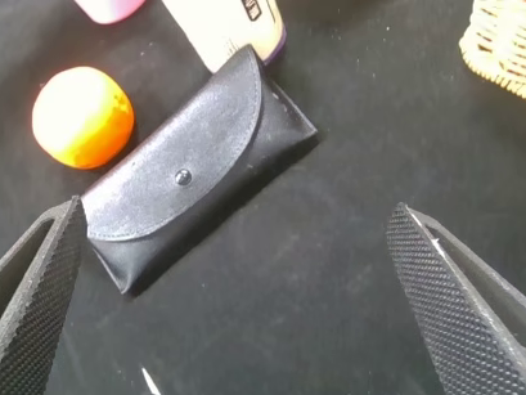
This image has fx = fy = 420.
Which direction should a lid resting on the black pouch be shifted in the image to cover the orange located at (84, 111) instead, right or left? left
Turn this picture upside down. Is the black pouch then on the left or right of the orange located at (84, 111)? left
